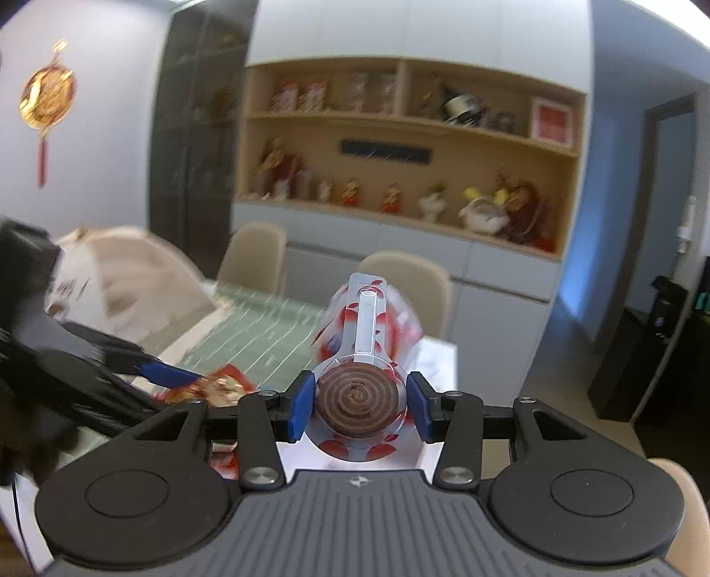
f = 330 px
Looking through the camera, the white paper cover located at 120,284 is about 0.60 m away.
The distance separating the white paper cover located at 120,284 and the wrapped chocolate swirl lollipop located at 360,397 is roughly 0.71 m.
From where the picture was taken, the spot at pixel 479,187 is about 1.49 m away.
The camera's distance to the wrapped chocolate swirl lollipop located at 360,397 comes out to 0.12 m.
